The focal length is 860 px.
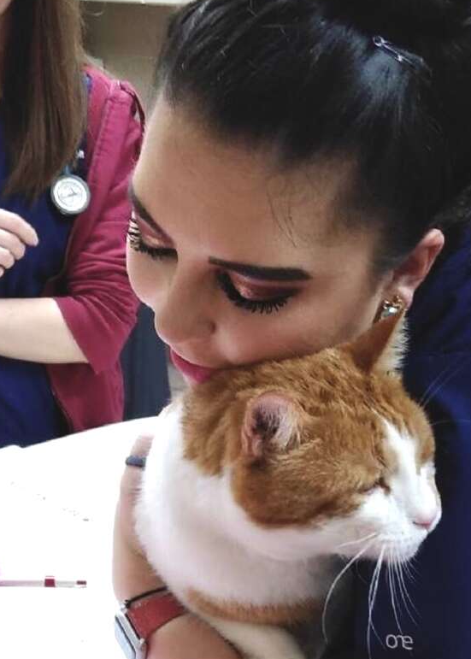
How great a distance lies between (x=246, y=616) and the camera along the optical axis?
0.78 m

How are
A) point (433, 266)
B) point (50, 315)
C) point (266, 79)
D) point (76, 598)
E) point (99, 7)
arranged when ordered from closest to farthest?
point (266, 79) → point (433, 266) → point (76, 598) → point (50, 315) → point (99, 7)

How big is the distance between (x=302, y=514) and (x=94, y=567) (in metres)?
0.38

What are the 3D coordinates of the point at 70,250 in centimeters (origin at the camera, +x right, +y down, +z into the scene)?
(-28, -13, 146)

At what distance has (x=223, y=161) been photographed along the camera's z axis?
631 millimetres

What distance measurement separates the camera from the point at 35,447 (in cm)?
127

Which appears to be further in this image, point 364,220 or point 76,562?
point 76,562

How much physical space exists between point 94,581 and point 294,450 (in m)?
0.39

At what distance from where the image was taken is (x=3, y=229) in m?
1.30

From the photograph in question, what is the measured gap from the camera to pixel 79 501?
44.0 inches

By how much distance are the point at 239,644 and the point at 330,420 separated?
0.24 m

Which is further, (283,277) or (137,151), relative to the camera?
(137,151)

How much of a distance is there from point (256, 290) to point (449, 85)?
0.69ft

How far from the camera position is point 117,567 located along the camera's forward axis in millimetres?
876

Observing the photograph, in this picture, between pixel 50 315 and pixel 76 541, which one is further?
pixel 50 315

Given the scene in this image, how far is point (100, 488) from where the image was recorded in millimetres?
1156

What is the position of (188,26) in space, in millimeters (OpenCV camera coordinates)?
(-38, -246, 701)

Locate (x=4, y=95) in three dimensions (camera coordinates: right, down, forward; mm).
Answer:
(-380, -386, 1420)

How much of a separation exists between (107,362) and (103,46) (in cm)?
283

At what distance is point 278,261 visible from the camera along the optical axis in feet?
2.10

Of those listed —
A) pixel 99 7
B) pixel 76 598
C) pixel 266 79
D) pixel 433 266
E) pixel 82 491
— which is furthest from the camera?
pixel 99 7

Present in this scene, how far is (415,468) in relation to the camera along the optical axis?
675 mm

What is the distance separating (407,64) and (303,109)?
0.28ft
